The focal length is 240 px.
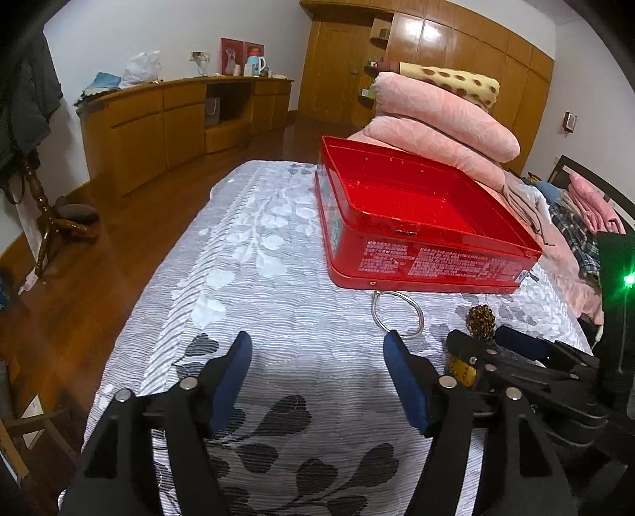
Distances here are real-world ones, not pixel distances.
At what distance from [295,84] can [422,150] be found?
3.262 m

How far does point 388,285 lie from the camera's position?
197mm

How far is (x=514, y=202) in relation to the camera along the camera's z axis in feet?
2.352

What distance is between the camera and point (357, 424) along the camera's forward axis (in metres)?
0.118

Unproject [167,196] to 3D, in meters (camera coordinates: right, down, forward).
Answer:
(-0.850, -0.420, 1.152)

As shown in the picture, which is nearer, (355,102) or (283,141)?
(283,141)

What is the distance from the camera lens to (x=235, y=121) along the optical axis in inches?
67.28

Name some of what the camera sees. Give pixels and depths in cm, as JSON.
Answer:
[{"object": "patterned bedspread", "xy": [238, 258], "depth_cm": 19.9}]

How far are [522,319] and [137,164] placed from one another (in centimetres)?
163.7

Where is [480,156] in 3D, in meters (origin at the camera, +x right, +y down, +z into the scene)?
(0.660, -0.462, 0.747)

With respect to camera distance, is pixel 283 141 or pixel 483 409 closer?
pixel 483 409

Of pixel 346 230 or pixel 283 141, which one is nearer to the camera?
pixel 346 230

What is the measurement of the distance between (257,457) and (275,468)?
0.011m

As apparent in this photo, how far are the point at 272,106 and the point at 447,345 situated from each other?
8.523ft

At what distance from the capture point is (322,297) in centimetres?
18.4

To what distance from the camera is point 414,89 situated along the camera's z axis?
67.1cm

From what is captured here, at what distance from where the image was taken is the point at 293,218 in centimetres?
25.7

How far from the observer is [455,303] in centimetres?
20.6
